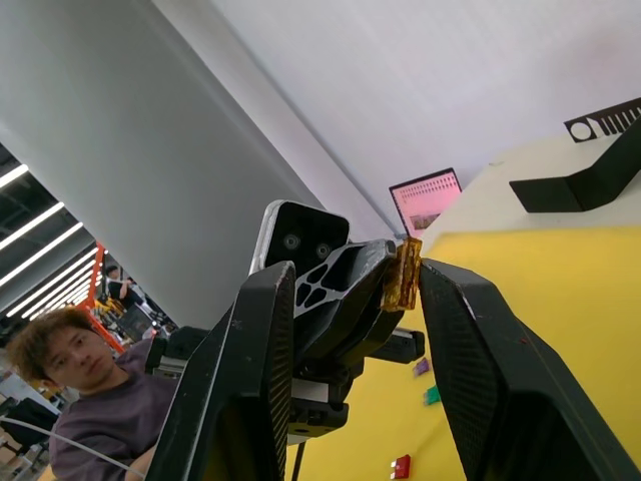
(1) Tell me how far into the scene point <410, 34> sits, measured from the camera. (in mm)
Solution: 887
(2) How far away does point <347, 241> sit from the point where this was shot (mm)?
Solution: 203
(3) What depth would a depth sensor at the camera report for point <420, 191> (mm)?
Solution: 1185
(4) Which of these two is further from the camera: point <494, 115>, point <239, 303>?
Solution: point <494, 115>
